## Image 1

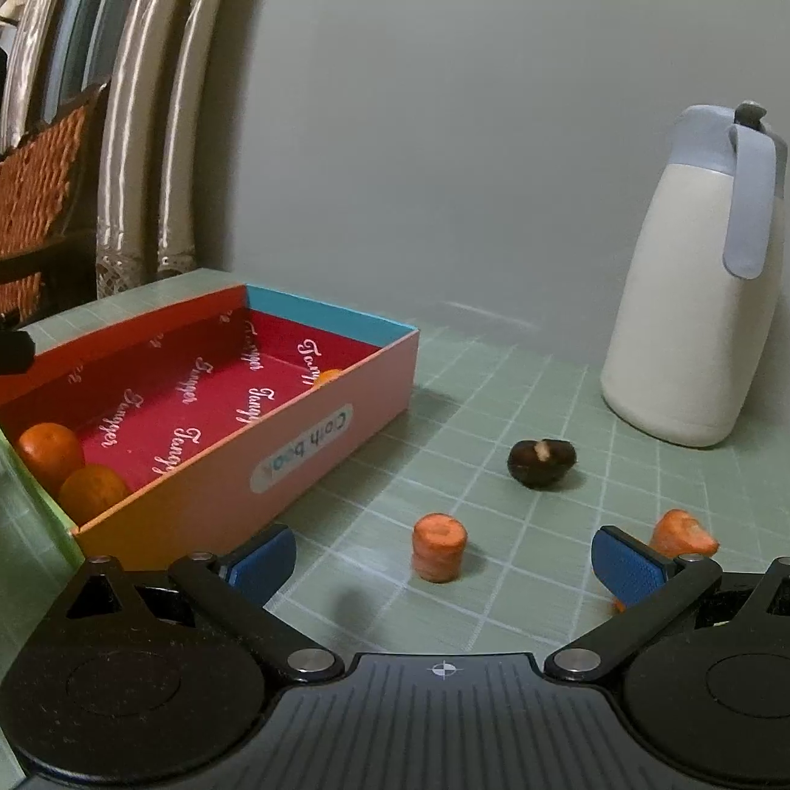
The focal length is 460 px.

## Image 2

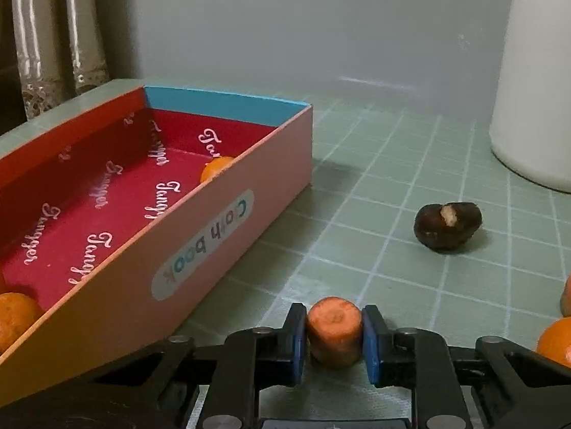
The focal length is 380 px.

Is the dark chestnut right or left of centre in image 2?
right
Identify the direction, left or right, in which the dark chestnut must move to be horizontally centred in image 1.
left
